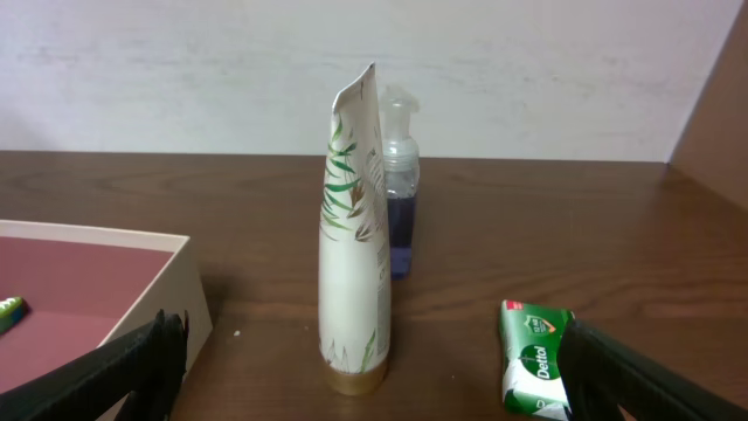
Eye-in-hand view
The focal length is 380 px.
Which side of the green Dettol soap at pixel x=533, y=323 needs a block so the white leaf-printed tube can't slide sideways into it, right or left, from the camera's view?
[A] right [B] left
B
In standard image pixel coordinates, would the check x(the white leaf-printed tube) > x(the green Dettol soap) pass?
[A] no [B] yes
A
